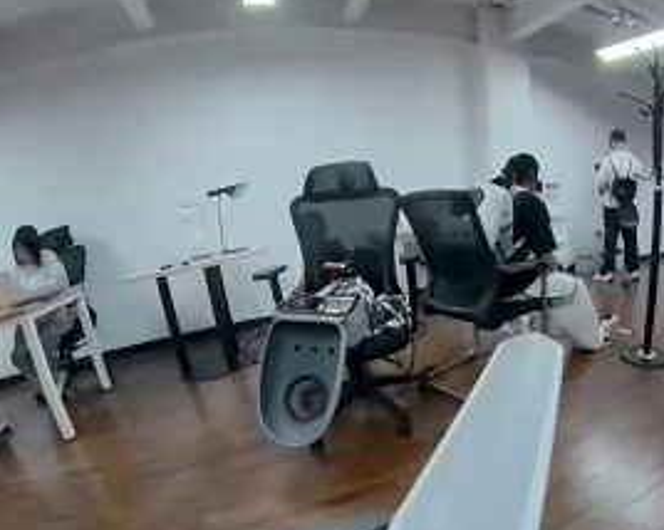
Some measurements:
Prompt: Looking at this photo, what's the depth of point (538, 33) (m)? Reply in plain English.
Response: 3.38 meters or so.

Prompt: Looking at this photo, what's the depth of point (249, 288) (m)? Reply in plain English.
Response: Depth: 3.33 meters.

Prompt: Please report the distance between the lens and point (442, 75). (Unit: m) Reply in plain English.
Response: Somewhere near 3.39 meters.

